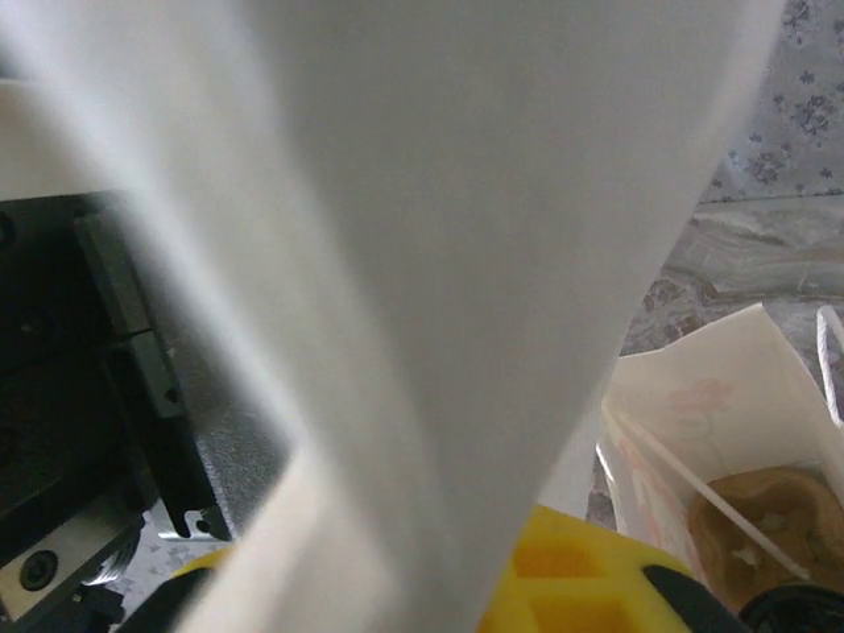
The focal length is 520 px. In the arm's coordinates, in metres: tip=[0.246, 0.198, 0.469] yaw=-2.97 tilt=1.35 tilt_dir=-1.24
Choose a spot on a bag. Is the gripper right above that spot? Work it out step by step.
Bag: pixel (719, 408)
Going straight down, the gripper lands at: (429, 512)
Error right in the picture ≈ 0.050 m
Error up in the picture ≈ 0.167 m
Picture right, in the arm's axes = (cos(yaw), sin(yaw)) = (cos(-2.97), sin(-2.97)) = (-0.985, -0.171)
Picture up, in the arm's axes = (-sin(yaw), cos(yaw)) = (0.171, -0.985)
Move = error right · picture right + error up · picture up = 0.050 · (-0.985, -0.171) + 0.167 · (0.171, -0.985) = (-0.021, -0.173) m
Goal = tip + move = (0.246, 0.198) + (-0.021, -0.173) = (0.225, 0.025) m
Length of the move = √((-0.021)² + (-0.173)²) = 0.174 m
Lined up (within 0.02 m)? 0.174 ≥ 0.02, so no
